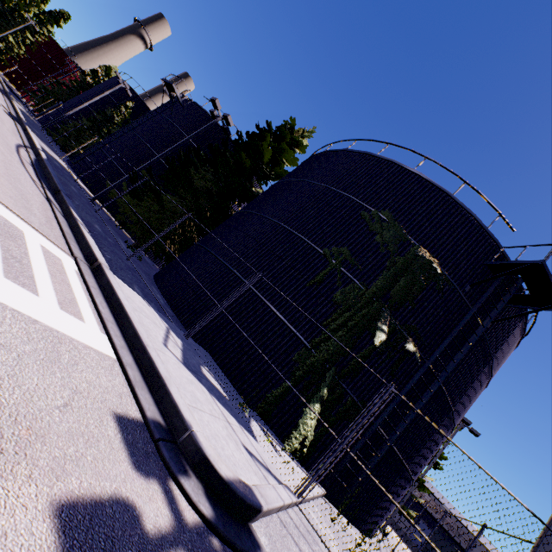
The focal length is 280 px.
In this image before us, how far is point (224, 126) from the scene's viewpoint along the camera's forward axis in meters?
19.2

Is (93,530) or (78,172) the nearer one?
(93,530)

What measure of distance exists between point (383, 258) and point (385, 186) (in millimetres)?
3745

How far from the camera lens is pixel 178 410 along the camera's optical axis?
11.8ft

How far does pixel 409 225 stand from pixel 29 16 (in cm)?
7939

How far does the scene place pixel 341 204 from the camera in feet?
41.0

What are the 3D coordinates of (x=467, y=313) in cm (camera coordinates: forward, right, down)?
(1141, 794, 155)

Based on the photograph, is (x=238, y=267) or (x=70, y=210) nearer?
(x=70, y=210)

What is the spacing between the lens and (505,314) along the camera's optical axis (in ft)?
40.4

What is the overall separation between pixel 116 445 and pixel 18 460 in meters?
0.96

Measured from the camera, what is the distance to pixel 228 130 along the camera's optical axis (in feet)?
63.0

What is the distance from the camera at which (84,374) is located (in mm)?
2887

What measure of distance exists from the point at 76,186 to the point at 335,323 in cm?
1642

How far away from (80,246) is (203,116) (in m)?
23.1

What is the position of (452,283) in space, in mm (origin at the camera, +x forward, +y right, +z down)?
(11273, 7204, 299)

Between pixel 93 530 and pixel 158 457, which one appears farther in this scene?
pixel 158 457

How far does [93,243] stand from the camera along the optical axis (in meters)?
6.71

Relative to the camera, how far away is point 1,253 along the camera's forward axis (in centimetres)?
328

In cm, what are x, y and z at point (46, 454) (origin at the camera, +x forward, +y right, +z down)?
(184, -153, 119)

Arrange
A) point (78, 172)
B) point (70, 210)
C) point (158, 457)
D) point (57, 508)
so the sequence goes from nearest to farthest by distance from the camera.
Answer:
point (57, 508), point (158, 457), point (70, 210), point (78, 172)

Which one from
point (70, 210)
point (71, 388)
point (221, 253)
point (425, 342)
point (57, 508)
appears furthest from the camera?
point (221, 253)

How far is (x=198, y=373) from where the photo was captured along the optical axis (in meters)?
6.14

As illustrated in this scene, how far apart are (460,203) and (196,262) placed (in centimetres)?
1216
